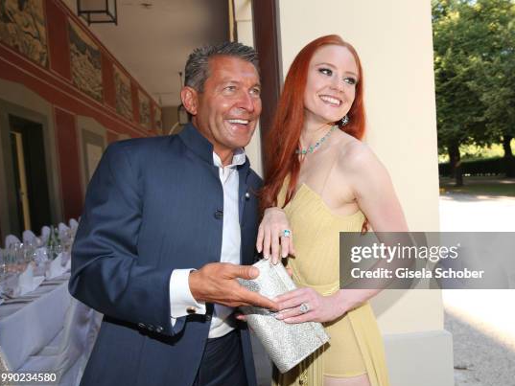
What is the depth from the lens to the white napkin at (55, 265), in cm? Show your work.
Edge pixels: (66, 257), (46, 278)
Physical size across the view ~ 27.7 cm
Apparent size = sqrt((66 - 46)**2 + (278 - 257)**2) = 29 px
Focal length ~ 460 px
Distance = focal length * physical size / apparent size = 460 * 27.7 / 29 = 439.4 cm
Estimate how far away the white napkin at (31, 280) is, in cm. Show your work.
Edge pixels: (35, 267), (14, 292)
Physical size across the view ~ 26.7 cm
Apparent size = sqrt((35 - 14)**2 + (292 - 267)**2) = 33 px
Distance = focal length * physical size / apparent size = 460 * 26.7 / 33 = 372.2 cm
